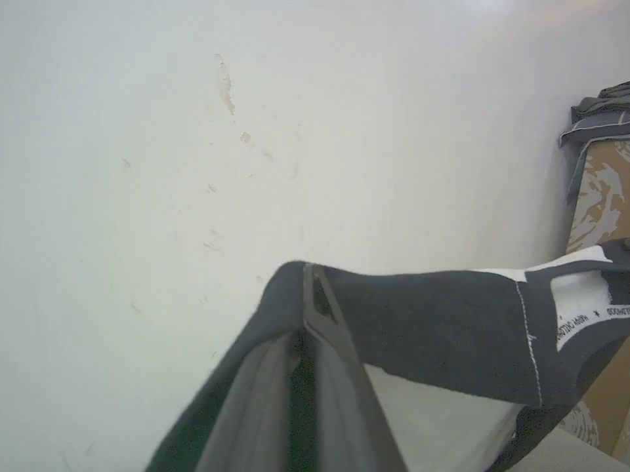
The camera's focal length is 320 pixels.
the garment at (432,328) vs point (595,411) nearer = The garment at (432,328)
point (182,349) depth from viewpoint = 54.3 centimetres
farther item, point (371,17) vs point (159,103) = Point (371,17)
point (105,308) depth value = 48.1 centimetres
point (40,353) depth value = 44.8 centimetres
